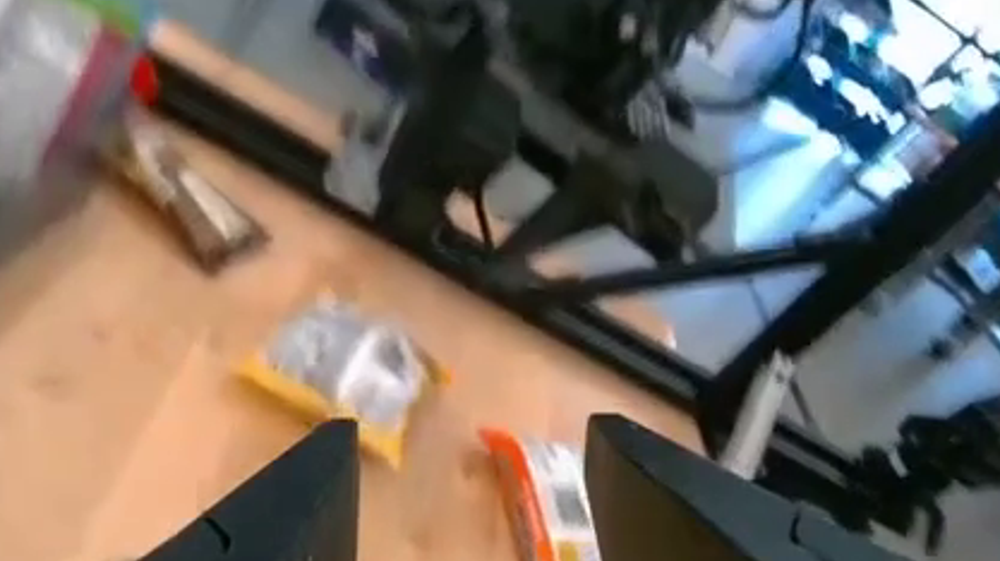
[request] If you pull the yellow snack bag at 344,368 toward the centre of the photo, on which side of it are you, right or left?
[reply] right
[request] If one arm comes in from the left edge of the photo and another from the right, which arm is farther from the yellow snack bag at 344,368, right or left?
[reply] right
